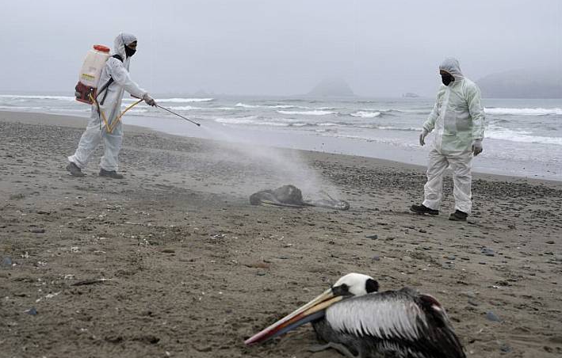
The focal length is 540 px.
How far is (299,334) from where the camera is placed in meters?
3.81

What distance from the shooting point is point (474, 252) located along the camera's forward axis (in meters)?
6.51

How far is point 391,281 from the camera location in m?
5.04

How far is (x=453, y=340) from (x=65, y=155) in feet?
38.5

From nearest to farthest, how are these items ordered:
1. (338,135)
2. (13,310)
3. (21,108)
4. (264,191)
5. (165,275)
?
(13,310)
(165,275)
(264,191)
(338,135)
(21,108)

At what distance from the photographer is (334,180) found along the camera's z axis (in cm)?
1212

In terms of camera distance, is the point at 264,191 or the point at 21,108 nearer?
the point at 264,191

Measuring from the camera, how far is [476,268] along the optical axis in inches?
226

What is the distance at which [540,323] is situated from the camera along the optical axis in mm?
4284

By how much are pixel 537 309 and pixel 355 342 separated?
6.98 feet

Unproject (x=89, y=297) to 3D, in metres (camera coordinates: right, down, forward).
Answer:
(-1.51, 0.93, 4.27)

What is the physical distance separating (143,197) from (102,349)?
5.09 meters

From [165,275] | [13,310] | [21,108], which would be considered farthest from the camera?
[21,108]

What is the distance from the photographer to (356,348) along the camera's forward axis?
3.40 metres

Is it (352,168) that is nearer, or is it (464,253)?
(464,253)

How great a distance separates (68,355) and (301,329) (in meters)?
1.56

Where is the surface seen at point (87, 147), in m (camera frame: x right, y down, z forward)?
(-3.44, -0.55, 9.69)

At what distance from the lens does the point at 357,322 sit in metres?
3.32

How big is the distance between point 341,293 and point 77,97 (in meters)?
7.60

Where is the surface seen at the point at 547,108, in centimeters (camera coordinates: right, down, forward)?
(2554, -680, 5162)

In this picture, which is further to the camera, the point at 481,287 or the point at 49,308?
the point at 481,287

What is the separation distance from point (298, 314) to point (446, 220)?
5590 millimetres

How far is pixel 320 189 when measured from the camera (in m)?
10.6
